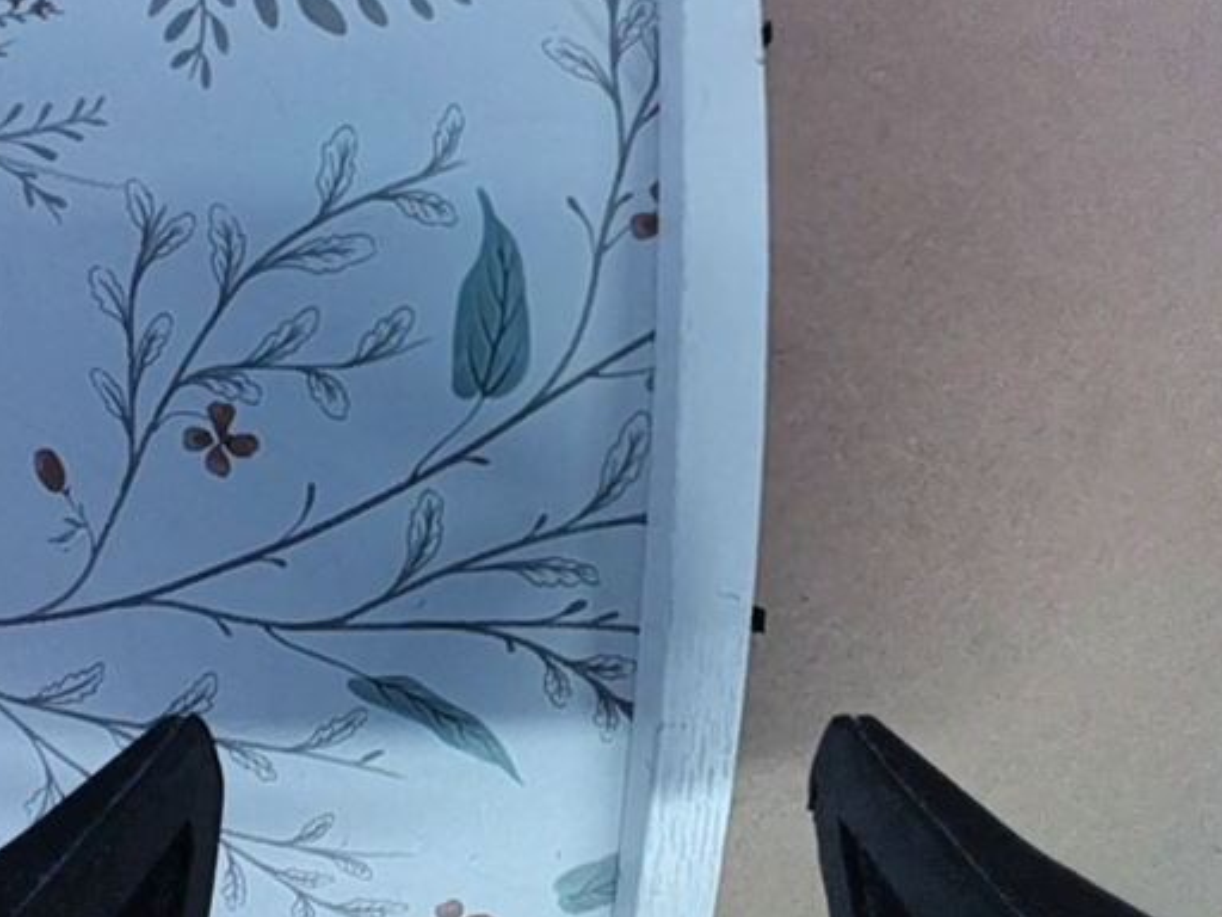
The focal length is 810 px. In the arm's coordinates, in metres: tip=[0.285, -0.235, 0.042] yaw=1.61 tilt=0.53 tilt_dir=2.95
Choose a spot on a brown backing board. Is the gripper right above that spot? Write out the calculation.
Brown backing board: pixel (1025, 273)
Going straight down, the gripper lands at: (488, 673)
Gap right in the picture ≈ 0.105 m
Gap up in the picture ≈ 0.070 m
Picture right, in the arm's axes = (cos(yaw), sin(yaw)) = (cos(1.61), sin(1.61)) = (-0.039, 0.999)
Picture up, in the arm's axes = (-sin(yaw), cos(yaw)) = (-0.999, -0.039)
Move = gap right × picture right + gap up × picture up = 0.105 × (-0.039, 0.999) + 0.070 × (-0.999, -0.039) = (-0.074, 0.102) m
Goal = tip + move = (0.285, -0.235) + (-0.074, 0.102) = (0.211, -0.133) m
Length of the move = √((-0.074)² + 0.102²) = 0.126 m
Lined up (within 0.02 m)? 0.126 ≥ 0.02, so no
